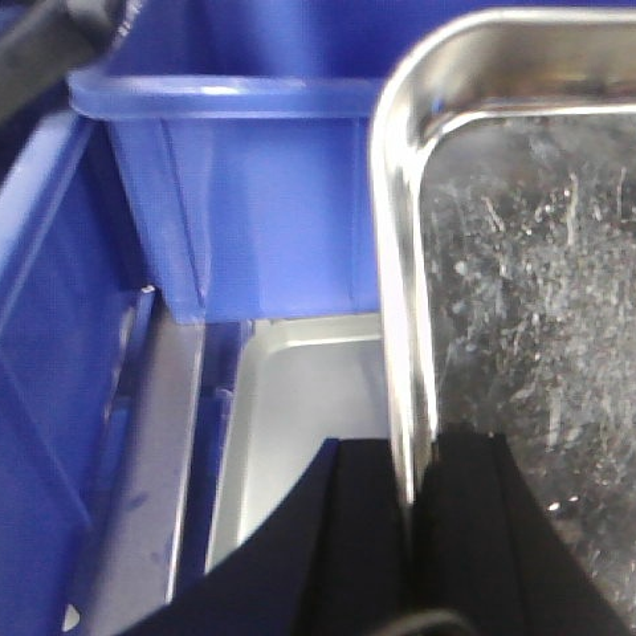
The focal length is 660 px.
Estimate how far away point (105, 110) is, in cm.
31.2
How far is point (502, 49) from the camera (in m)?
0.157
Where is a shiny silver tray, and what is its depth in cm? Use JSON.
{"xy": [607, 188], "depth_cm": 17.7}
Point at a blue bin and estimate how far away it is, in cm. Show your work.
Pixel: (65, 298)
Edge pixels: (65, 113), (65, 591)
Apparent span = 591 - 113 = 478 px
True span ≈ 23.1 cm
Distance = focal length × true span / apparent span = 660 × 23.1 / 478 = 31.9 cm
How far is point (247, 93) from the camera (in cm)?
31.3
